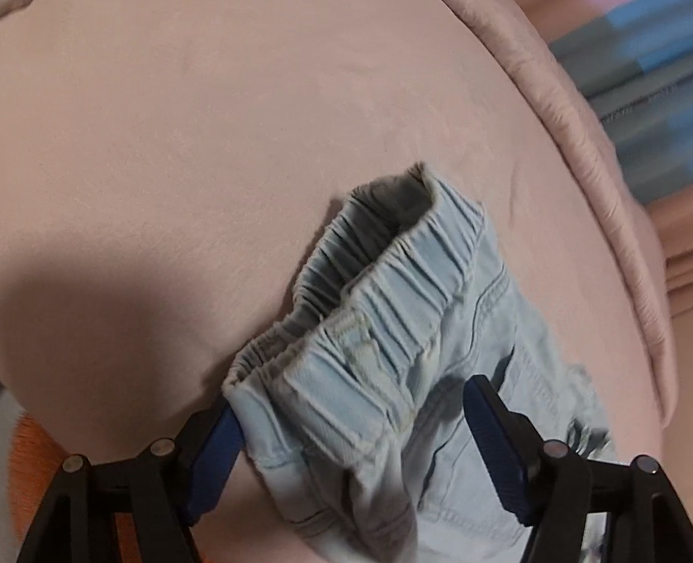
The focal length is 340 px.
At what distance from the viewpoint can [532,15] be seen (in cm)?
94.9

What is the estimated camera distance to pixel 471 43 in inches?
19.18

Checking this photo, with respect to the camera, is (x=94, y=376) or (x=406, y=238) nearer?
(x=94, y=376)

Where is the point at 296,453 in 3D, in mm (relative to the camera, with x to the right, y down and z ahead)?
(-17, 57, 103)

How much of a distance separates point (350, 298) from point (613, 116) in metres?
1.635

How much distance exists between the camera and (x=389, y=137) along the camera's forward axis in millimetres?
206

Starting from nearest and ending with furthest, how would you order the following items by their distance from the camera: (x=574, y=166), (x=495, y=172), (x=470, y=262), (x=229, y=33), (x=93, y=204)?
(x=93, y=204) < (x=470, y=262) < (x=229, y=33) < (x=495, y=172) < (x=574, y=166)

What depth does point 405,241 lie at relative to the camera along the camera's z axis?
117 mm

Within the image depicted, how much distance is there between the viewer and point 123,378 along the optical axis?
3.40 inches

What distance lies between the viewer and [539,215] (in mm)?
341

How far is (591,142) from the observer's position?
569 millimetres

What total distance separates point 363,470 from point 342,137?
162mm

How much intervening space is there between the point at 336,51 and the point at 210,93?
12.1 centimetres

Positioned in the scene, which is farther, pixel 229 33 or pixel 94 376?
pixel 229 33

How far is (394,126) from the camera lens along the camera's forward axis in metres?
0.214

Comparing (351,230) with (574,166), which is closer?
(351,230)

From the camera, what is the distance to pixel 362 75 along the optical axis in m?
0.216

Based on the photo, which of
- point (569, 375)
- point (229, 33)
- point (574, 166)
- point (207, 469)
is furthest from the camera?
point (574, 166)

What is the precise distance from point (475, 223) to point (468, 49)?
50.1 centimetres

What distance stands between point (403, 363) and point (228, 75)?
0.159 meters

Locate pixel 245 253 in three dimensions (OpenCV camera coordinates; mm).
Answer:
(-38, -11, 125)

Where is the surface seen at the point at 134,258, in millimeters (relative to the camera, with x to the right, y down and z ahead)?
(-72, -8, 100)

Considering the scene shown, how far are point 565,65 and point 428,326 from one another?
1.561 m
